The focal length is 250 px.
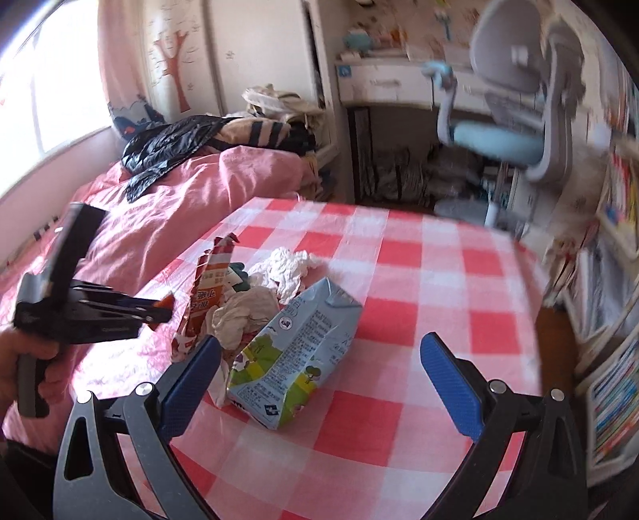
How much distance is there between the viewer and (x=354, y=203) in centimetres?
135.5

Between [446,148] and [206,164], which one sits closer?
[206,164]

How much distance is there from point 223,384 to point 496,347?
24.2cm

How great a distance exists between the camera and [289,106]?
0.817 meters

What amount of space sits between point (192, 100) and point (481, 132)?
147.3 cm

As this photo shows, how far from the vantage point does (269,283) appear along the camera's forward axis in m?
0.289

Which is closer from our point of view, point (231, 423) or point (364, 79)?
point (231, 423)

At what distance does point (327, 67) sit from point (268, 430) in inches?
44.95

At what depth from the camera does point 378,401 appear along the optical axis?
0.561 ft

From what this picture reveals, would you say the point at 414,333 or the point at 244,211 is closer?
the point at 414,333

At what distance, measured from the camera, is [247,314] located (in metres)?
0.197

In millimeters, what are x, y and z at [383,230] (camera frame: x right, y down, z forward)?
(94, -57, 354)

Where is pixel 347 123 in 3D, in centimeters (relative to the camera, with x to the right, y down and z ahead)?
(13.7, -70.2, 103.9)

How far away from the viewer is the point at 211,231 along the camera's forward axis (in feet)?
1.362

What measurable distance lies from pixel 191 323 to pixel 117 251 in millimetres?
307

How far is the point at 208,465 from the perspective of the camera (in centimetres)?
13.3

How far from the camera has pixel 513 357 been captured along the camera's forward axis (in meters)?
0.166

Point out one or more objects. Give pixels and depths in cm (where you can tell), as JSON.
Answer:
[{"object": "crushed blue milk carton", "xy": [296, 352], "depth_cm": 17.7}, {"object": "blue-and-grey desk chair", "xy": [511, 132]}]
